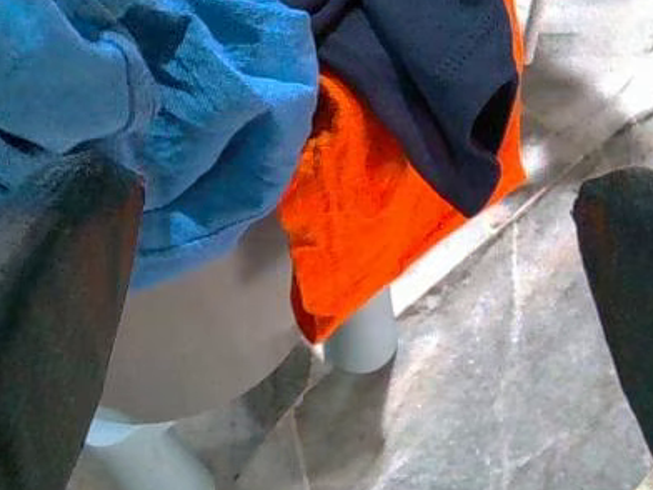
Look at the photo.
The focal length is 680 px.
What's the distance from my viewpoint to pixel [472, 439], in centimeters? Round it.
74 cm

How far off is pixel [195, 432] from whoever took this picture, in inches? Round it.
29 in

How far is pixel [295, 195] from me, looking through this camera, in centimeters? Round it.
21 cm

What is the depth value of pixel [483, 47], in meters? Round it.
0.19 m

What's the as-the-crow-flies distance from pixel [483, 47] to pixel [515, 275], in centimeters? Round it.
68 cm

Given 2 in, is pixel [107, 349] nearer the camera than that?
No

